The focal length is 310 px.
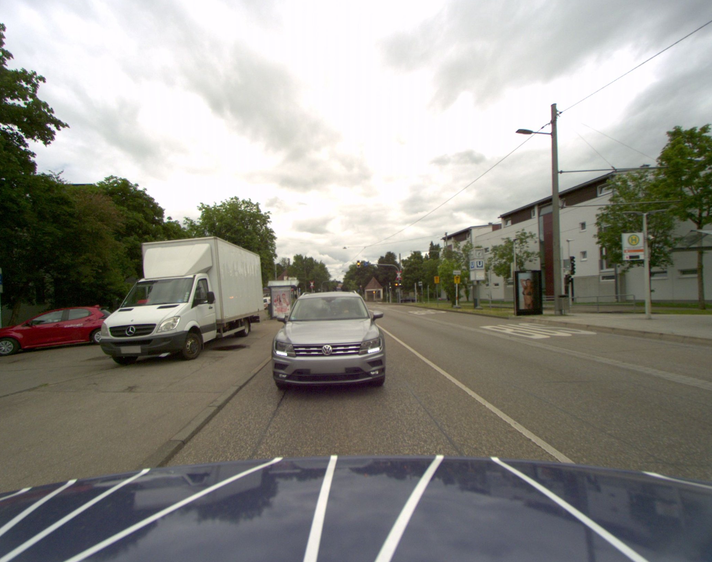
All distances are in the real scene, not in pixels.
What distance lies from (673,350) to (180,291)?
13167 mm

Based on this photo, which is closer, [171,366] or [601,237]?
[171,366]

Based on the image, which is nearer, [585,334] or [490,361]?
[490,361]

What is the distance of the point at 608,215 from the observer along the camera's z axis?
2485 centimetres

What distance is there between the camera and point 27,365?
8.14m

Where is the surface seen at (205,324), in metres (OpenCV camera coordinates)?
(-4.19, 1.22, 8.31)

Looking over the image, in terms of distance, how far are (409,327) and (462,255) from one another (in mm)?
34949

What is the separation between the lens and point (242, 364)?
7.52m

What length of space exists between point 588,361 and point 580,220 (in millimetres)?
29202

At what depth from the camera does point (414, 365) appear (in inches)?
284

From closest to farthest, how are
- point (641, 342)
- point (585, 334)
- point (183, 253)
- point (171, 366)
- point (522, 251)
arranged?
point (171, 366) → point (183, 253) → point (641, 342) → point (585, 334) → point (522, 251)

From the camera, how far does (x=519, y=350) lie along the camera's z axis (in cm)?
909

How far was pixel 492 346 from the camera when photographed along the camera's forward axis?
9611 millimetres

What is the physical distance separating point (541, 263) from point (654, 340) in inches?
1154

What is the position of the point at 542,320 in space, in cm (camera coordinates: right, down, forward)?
(836, 182, 1472)

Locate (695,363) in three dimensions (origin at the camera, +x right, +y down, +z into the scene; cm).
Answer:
(699, 174, 692)

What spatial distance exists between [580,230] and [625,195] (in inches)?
257

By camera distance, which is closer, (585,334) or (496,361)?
(496,361)

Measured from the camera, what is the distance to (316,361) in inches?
176

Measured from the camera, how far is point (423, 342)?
10.6m

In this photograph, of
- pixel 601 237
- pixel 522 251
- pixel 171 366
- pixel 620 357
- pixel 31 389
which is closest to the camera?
pixel 31 389

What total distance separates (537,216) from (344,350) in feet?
126

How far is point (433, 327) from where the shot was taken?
15.9 metres
